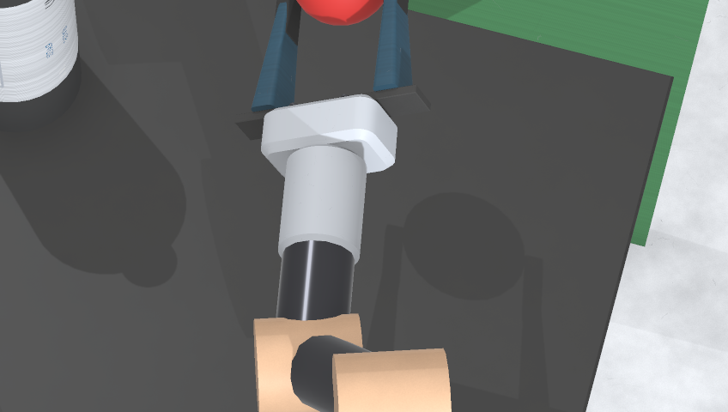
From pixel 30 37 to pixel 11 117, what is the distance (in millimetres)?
96

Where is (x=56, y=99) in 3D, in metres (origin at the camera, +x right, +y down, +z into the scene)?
(-0.207, -0.071, 1.892)

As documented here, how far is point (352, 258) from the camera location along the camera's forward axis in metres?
1.65

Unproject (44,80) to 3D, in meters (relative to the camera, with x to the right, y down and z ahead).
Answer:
(-0.212, -0.083, 1.861)

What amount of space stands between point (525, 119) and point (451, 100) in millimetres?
53

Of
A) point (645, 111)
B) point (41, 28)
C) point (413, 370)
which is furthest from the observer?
point (645, 111)

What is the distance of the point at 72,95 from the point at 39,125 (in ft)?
0.10

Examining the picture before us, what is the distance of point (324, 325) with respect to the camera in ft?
5.27

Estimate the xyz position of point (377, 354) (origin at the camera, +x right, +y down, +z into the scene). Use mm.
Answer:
(7, 80, 1522)

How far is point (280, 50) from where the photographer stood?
1.73 meters

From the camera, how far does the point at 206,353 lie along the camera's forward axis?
72.12 inches

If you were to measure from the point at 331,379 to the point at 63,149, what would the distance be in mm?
423

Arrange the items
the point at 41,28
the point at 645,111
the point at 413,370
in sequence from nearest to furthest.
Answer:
the point at 413,370 < the point at 41,28 < the point at 645,111

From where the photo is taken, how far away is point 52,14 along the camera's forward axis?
1805mm

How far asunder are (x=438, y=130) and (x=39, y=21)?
29.2 cm

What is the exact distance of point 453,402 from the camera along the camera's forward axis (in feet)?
5.97

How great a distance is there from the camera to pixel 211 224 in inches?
73.93

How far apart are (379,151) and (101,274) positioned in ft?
0.89

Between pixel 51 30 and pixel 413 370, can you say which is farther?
pixel 51 30

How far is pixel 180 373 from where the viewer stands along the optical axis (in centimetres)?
182.4

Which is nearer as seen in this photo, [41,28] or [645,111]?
[41,28]

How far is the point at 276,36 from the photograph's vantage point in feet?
5.69
